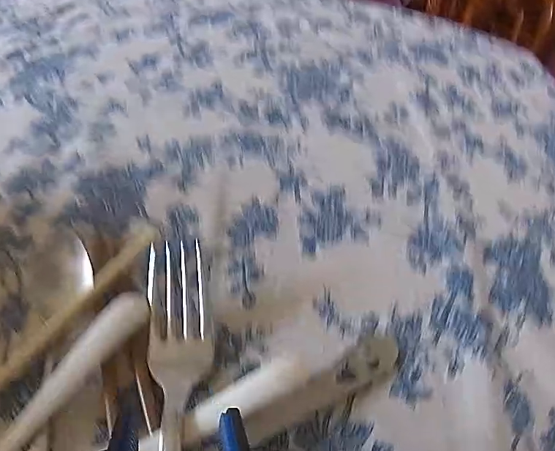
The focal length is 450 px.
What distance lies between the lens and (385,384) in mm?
173

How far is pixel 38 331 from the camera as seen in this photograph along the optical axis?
16.6 centimetres

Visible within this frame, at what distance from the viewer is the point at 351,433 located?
0.156 meters

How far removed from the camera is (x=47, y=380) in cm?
15.2

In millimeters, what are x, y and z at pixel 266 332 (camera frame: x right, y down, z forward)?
(-4, 44, 183)

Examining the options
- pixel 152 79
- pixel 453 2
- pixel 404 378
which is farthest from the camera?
pixel 453 2

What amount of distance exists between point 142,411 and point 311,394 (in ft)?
0.213

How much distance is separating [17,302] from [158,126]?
152 millimetres

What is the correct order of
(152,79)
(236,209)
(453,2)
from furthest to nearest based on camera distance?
(453,2) > (152,79) > (236,209)

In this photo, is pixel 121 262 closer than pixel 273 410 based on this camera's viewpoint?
No

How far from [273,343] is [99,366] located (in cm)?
7.1

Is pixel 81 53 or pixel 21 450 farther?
pixel 81 53

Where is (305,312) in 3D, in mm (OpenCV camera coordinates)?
(12, 37, 193)

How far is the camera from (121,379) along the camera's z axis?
0.158 m

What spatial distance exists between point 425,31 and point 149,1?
33.5 cm

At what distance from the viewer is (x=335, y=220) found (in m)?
0.238

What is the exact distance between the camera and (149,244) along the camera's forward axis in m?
0.208

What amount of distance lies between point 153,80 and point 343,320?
0.796 feet

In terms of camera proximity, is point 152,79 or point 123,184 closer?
point 123,184

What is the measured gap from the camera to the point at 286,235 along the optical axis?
22.5 centimetres

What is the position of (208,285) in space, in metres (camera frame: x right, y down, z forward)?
(-0.030, 0.026, 0.195)

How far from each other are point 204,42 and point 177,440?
1.177 ft

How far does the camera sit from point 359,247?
0.225 m
